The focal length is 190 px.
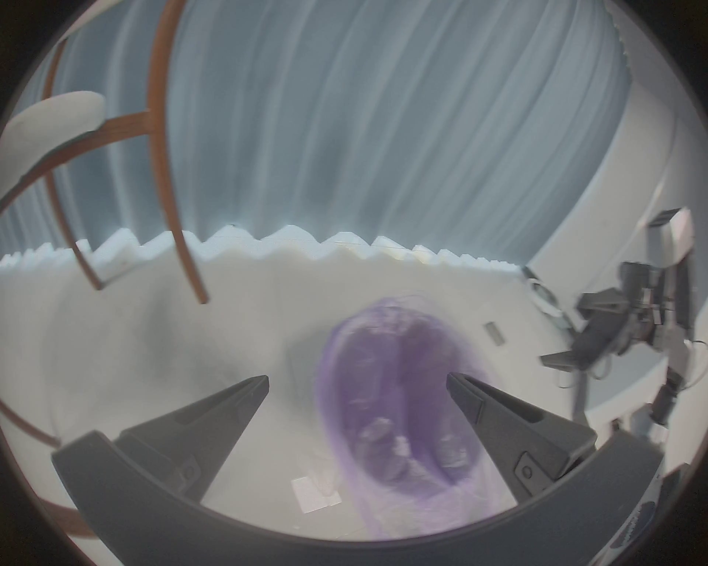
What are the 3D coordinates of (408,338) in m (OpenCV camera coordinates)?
(0.068, 0.071, 0.236)

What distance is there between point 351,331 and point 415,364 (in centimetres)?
9.2

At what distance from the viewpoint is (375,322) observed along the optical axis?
22.8 cm

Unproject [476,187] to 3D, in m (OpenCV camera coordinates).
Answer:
(0.516, -0.411, 0.677)

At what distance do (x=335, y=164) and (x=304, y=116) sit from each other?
15.2 centimetres

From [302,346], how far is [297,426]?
0.562 ft

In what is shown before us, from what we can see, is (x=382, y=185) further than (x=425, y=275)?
No

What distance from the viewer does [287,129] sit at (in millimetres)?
364

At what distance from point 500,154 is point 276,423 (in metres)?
1.10

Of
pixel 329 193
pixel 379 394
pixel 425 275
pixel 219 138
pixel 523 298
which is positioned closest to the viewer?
pixel 379 394

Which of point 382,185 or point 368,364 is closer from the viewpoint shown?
point 368,364

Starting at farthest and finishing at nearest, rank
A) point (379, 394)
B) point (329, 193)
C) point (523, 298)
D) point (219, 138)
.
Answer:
point (523, 298) → point (329, 193) → point (219, 138) → point (379, 394)

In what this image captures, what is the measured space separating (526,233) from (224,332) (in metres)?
1.71

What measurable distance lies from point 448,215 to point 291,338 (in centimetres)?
80.5

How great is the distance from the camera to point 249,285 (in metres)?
0.47

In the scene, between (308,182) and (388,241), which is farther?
(388,241)

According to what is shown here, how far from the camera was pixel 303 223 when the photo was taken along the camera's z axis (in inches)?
24.82

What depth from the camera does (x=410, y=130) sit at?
46.7cm

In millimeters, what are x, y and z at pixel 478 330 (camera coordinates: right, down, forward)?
(505, 193, 688)

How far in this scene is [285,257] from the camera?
0.58 meters

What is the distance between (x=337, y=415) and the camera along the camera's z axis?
148 mm

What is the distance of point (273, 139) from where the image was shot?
352 mm

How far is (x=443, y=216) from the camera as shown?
79.3 cm
